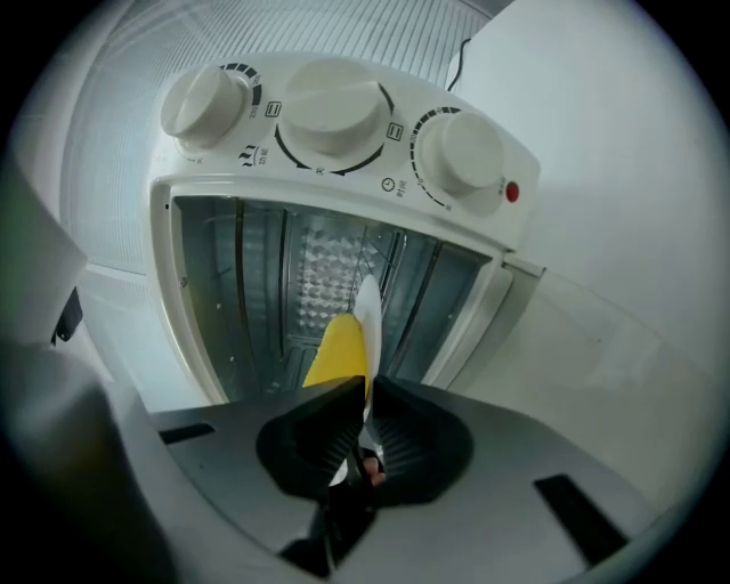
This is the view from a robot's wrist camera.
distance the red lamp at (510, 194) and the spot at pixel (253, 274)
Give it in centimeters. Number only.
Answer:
39.9
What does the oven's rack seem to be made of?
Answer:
Metal wire
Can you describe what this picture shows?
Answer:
A gripper with black fingertips holds a yellow and white item in front of a white countertop oven with three knobs.
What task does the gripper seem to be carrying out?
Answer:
Moving something at a toaster oven
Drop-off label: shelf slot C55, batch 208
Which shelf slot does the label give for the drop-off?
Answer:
The label gives shelf slot C55.
